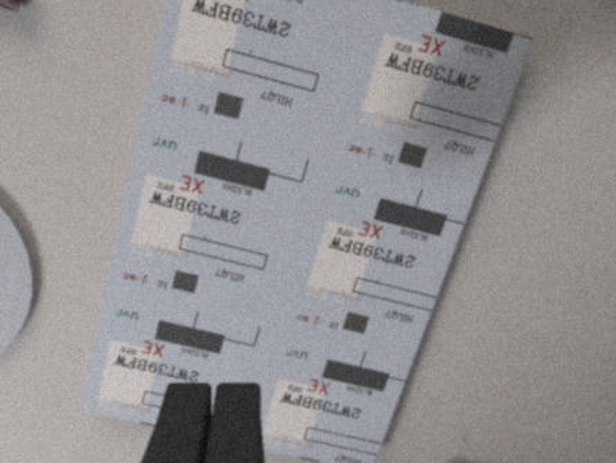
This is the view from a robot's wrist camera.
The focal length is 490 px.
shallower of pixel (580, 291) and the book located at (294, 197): book located at (294, 197)
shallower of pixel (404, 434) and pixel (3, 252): pixel (3, 252)
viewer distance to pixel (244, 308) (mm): 194
